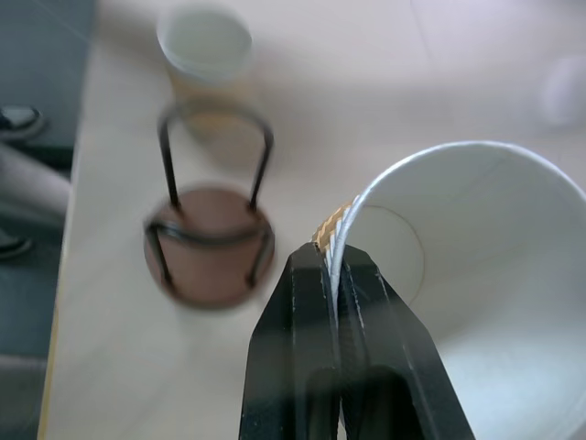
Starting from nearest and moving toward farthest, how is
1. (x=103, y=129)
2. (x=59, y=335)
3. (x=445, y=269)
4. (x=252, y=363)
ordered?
(x=252, y=363) < (x=445, y=269) < (x=59, y=335) < (x=103, y=129)

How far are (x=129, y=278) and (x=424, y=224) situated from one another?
0.753 ft

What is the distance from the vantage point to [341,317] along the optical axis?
0.07 meters

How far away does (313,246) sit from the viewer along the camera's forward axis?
0.08 m

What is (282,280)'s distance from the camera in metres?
0.07

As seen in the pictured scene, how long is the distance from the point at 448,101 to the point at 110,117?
1.183 ft

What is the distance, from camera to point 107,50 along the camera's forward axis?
0.36 meters

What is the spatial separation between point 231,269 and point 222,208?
0.05m

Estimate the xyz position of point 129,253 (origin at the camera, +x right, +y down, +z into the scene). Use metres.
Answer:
(-0.128, 0.025, 0.284)

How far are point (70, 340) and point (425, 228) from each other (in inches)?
9.89

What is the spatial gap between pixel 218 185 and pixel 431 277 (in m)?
0.22

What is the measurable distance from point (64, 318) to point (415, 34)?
48.8 cm

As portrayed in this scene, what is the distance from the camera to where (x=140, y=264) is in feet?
0.92

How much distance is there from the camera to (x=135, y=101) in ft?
1.12

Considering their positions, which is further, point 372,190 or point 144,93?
point 144,93

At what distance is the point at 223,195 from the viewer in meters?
0.31

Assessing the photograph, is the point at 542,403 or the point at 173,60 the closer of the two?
the point at 542,403

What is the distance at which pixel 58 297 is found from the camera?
263mm

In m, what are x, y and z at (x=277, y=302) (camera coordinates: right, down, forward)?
(-0.003, 0.015, 0.070)

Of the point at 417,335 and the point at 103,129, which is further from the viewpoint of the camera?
the point at 103,129

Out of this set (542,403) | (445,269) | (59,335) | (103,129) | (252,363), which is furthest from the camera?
(103,129)

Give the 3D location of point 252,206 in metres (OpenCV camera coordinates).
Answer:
(-0.034, -0.012, 0.313)

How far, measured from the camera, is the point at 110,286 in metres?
0.27
